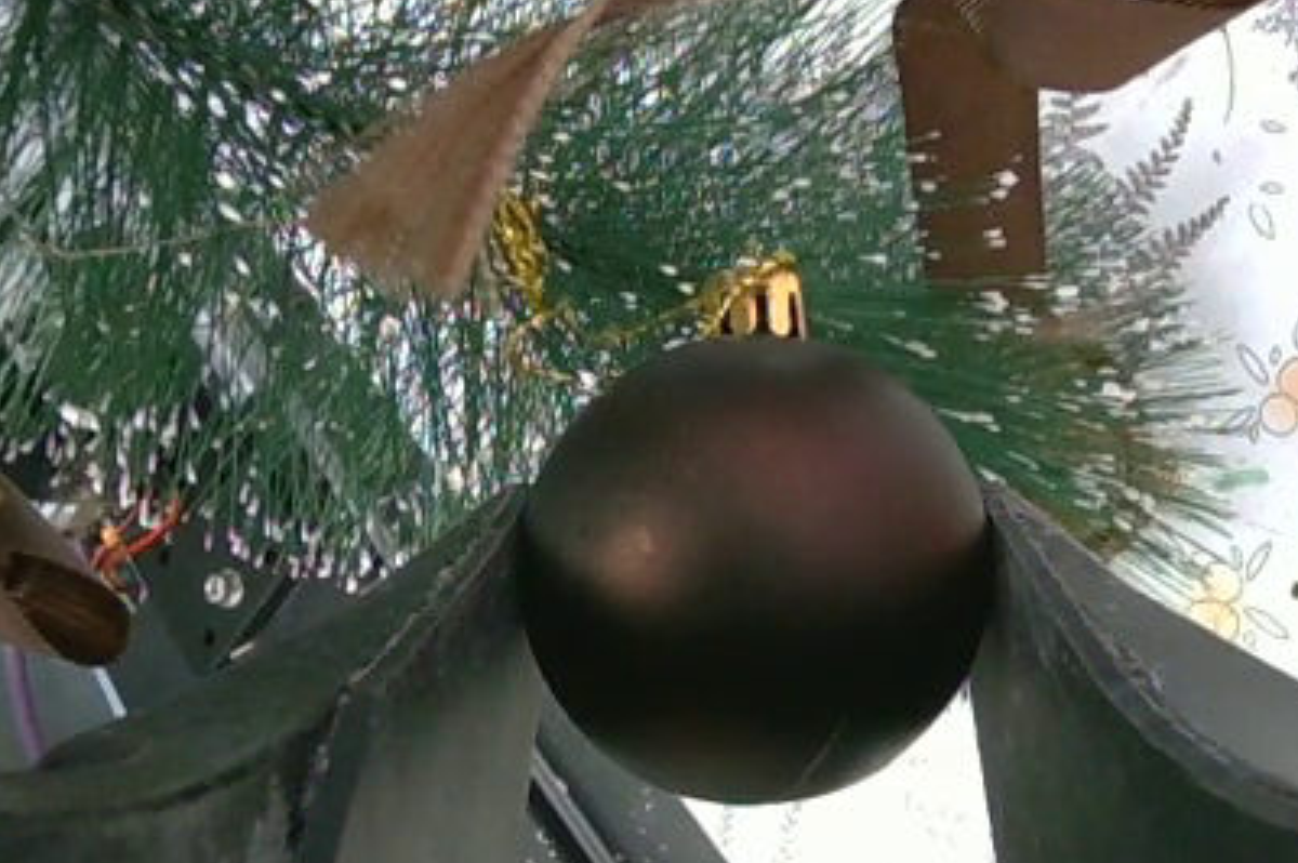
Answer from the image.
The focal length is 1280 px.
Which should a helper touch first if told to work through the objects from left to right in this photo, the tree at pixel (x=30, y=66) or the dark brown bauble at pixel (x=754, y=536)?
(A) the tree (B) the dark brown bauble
(A)
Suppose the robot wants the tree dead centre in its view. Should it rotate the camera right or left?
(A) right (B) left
(B)
